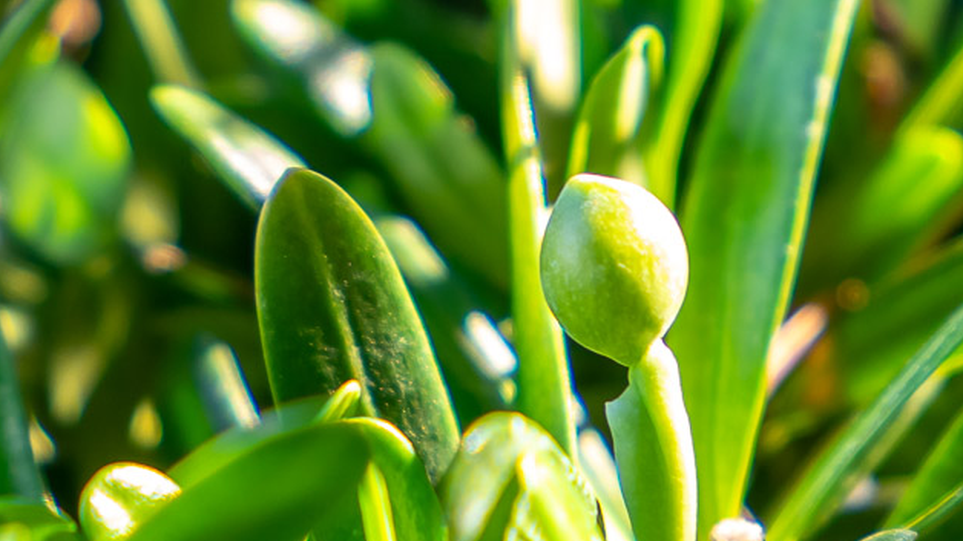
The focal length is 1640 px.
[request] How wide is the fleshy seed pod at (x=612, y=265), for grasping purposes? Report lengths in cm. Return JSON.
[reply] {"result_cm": 0.8}
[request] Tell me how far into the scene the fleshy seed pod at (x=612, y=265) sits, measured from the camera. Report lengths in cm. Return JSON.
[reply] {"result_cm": 9.1}
